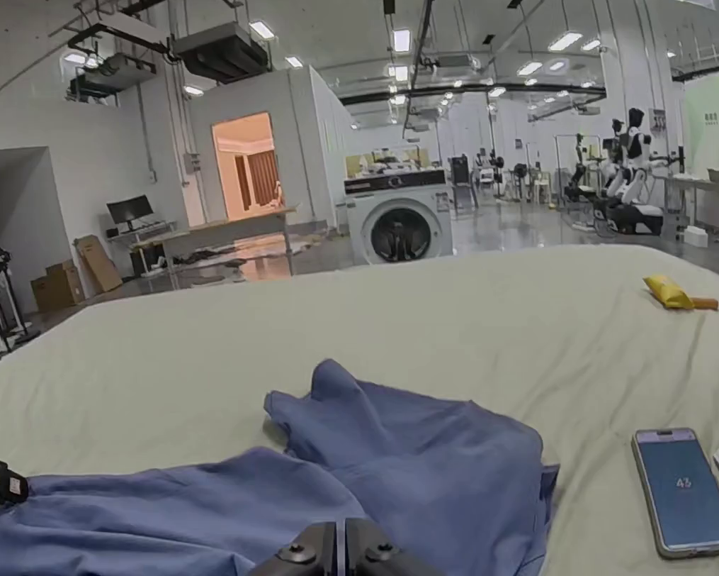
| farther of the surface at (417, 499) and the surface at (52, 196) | the surface at (52, 196) |
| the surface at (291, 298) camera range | 97 centimetres |
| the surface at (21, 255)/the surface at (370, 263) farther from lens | the surface at (21, 255) |
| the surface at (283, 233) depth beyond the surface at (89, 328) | 136 centimetres |
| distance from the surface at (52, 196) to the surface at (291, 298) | 571 centimetres |
